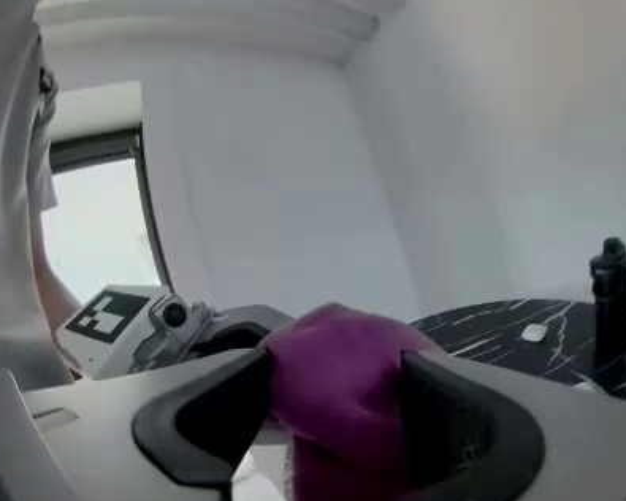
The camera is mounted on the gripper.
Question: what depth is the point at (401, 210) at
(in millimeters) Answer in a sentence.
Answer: The camera is 1160 millimeters from the point at (401, 210).

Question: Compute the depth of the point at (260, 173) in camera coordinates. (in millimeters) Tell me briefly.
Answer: Around 879 millimeters.

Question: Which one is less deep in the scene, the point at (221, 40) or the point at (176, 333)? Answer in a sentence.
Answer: The point at (176, 333) is closer.

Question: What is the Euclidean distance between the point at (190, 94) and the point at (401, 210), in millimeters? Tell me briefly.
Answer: Estimated: 1079 millimeters.

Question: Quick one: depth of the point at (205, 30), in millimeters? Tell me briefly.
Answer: Depth: 691 millimeters.

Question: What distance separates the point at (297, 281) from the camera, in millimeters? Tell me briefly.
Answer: Somewhere near 898 millimeters.

